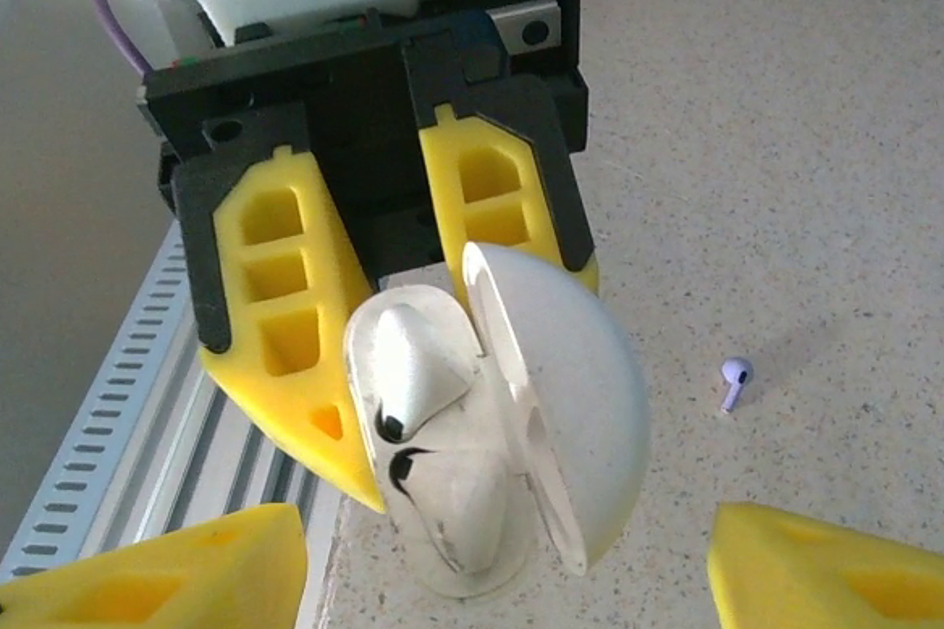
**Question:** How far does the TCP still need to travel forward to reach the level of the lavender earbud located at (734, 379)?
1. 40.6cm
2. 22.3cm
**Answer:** 2.

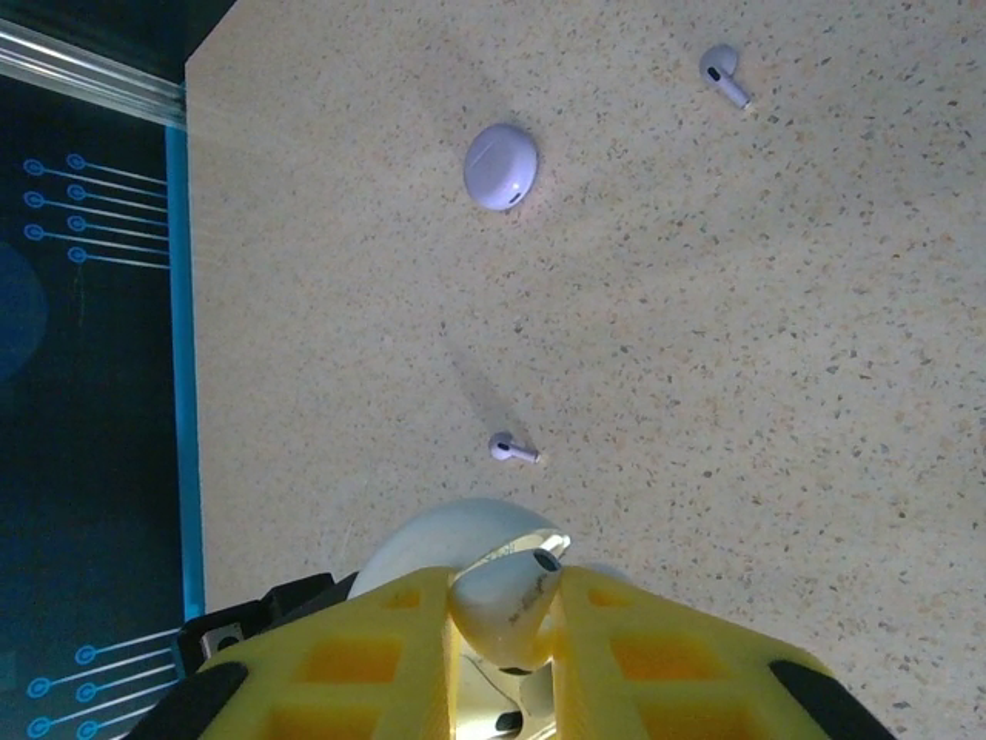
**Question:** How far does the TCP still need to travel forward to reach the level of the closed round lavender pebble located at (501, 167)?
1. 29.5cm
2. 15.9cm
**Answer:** 1.

